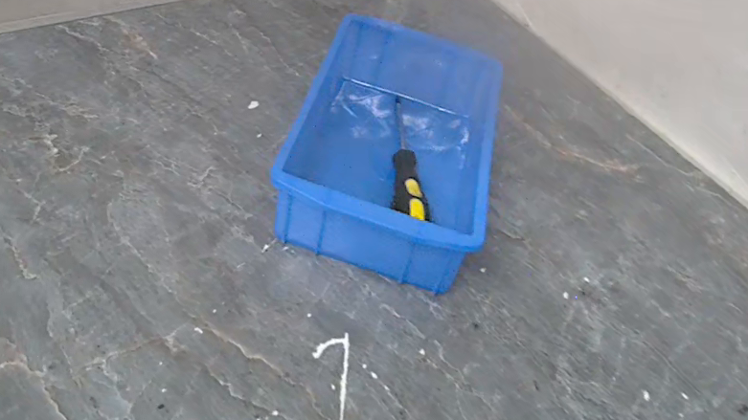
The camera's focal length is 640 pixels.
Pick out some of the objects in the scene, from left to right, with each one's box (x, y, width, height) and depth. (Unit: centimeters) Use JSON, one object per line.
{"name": "blue plastic bin", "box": [271, 15, 231, 278], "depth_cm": 47.8}
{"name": "black yellow screwdriver", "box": [391, 98, 40, 123], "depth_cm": 45.3}

